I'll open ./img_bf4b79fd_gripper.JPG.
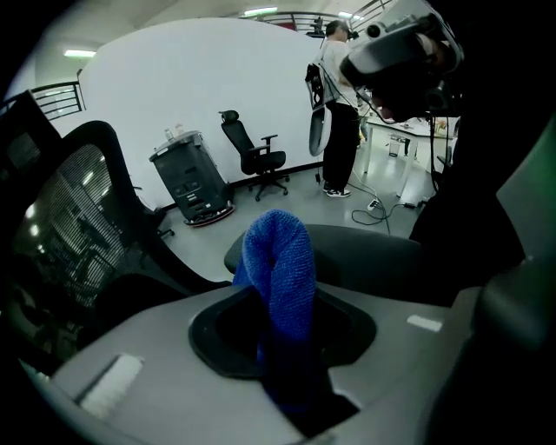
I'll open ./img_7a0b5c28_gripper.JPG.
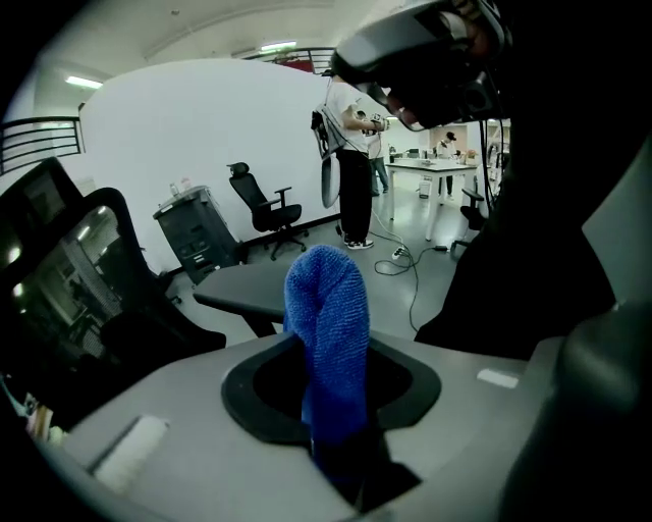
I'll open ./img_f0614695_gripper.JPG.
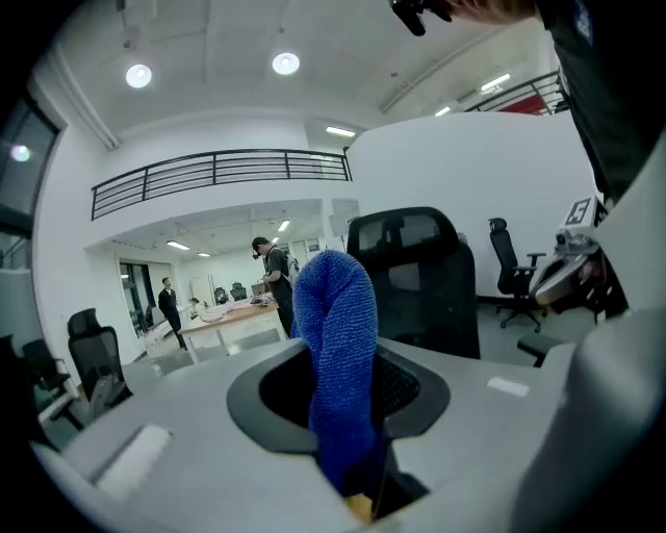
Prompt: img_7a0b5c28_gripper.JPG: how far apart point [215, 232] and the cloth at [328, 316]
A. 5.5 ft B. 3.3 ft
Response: A

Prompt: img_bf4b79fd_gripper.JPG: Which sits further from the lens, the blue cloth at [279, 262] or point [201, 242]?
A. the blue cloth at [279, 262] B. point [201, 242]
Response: B

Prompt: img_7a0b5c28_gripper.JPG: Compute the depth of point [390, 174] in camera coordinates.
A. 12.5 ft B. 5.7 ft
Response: B

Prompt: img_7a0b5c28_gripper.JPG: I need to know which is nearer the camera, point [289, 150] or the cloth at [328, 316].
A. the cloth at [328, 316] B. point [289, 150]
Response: A

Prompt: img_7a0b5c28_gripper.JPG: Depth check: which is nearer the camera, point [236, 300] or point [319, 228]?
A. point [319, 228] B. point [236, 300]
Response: B

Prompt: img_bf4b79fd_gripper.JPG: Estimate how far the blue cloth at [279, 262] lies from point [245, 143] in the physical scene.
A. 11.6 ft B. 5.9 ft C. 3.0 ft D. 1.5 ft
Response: B

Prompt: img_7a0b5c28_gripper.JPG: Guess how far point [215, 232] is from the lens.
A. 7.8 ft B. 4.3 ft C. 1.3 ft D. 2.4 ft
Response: B

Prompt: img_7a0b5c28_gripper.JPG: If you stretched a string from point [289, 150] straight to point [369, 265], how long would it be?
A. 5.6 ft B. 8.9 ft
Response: A

